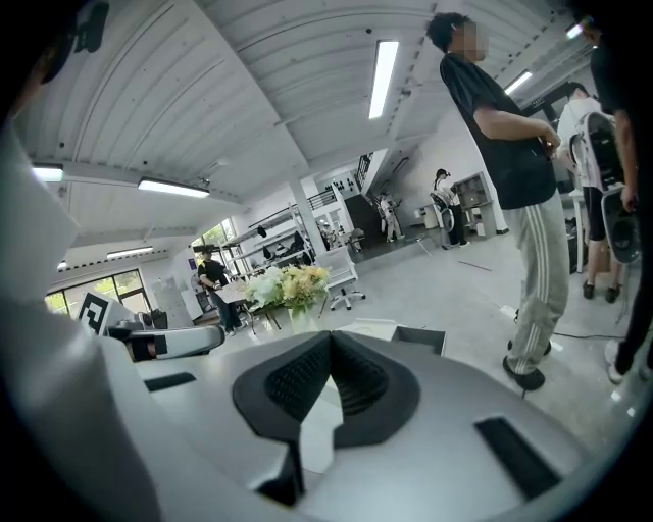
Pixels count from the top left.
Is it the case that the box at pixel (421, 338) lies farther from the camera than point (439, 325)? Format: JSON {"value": false}
